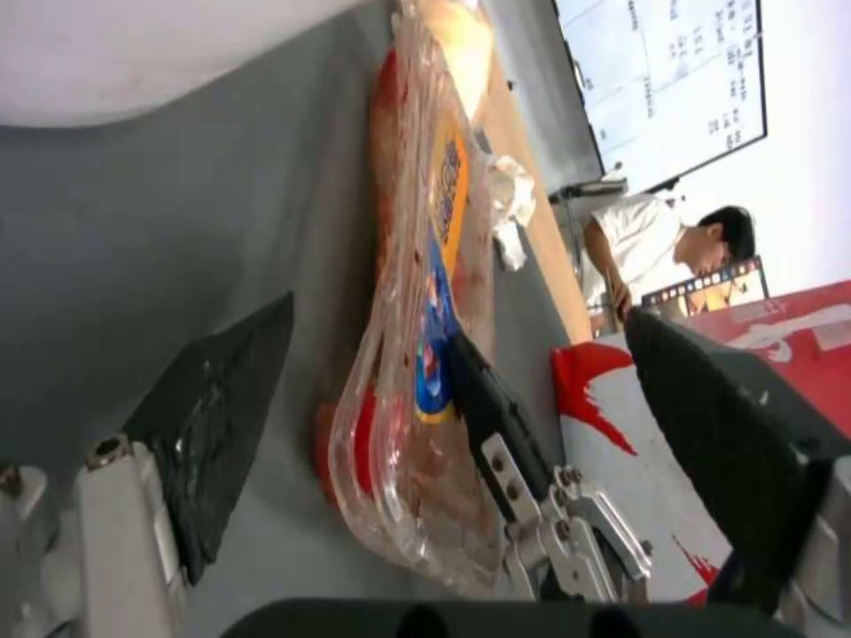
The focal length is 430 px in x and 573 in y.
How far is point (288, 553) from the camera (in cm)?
12.4
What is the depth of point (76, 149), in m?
0.10
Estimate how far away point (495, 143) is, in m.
0.49
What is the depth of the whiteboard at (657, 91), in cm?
250.6
